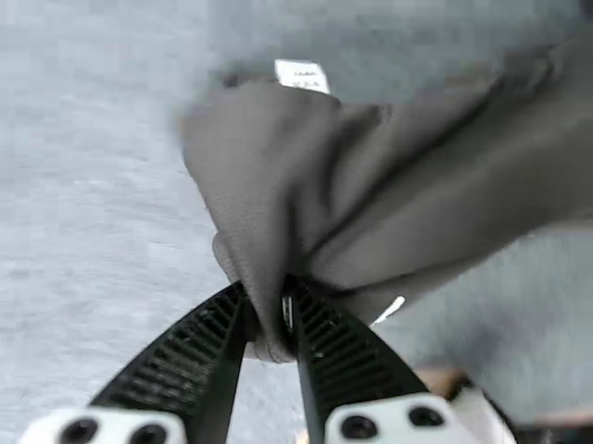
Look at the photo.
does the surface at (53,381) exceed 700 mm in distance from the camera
No

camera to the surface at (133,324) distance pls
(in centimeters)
About 25.1 cm from the camera.

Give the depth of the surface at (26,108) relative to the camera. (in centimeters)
That's 20.4 cm.

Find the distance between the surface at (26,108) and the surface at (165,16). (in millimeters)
That's roughly 82 mm.

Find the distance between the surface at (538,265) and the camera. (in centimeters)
Roughly 22.4 cm from the viewpoint.

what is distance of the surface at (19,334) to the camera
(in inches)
Depth: 10.0 in.

